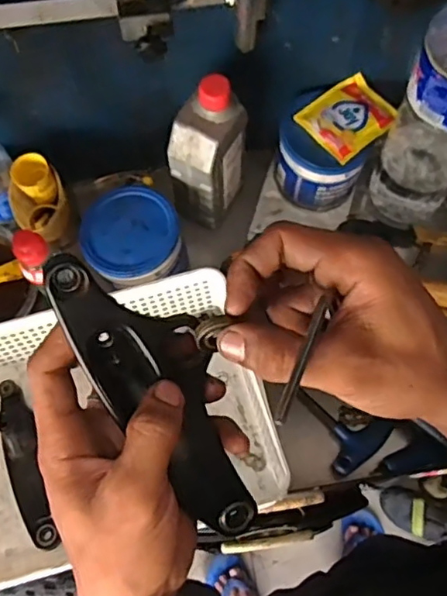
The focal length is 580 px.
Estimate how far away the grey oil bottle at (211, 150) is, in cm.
62.6
